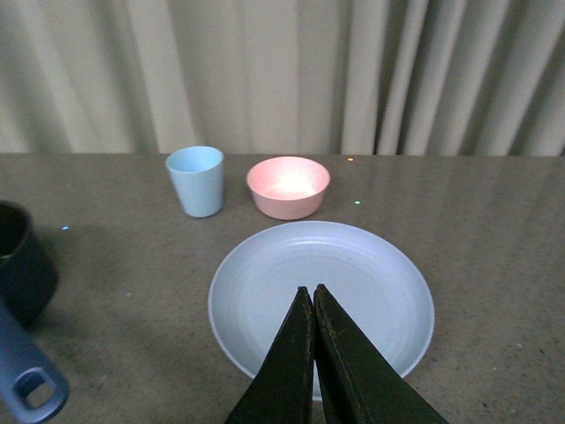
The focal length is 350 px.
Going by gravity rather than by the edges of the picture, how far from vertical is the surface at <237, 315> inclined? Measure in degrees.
66
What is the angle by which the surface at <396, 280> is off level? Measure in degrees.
35
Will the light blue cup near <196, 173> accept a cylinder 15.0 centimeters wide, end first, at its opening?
No
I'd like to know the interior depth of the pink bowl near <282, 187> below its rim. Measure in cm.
4.4
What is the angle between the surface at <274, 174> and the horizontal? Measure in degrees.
63
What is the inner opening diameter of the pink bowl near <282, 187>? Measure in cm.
11.6
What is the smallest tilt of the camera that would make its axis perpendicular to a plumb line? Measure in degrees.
36
